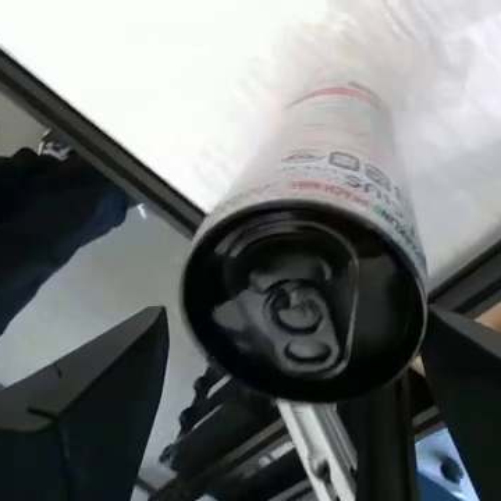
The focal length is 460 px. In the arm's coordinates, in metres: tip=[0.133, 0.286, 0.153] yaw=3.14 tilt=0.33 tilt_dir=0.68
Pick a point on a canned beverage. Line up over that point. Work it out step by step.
Canned beverage: at (304, 292)
Going straight down, the gripper lands at: (301, 328)
Offset right in the image ≈ 0.000 m
Offset up in the image ≈ 0.013 m
Image right, in the arm's axes = (cos(yaw), sin(yaw)) = (cos(3.14), sin(3.14)) = (-1.000, 0.002)
Image up, in the arm's axes = (-sin(yaw), cos(yaw)) = (-0.002, -1.000)
Move = offset right × image right + offset up × image up = 0.000 × (-1.000, 0.002) + 0.013 × (-0.002, -1.000) = (0.000, -0.013) m
New position = tip + move = (0.133, 0.286) + (0.000, -0.013) = (0.133, 0.273) m
Length of the move = √(0.000² + (-0.013)²) = 0.013 m
Lined up before moving (within 0.02 m)? 0.013 < 0.02, so yes
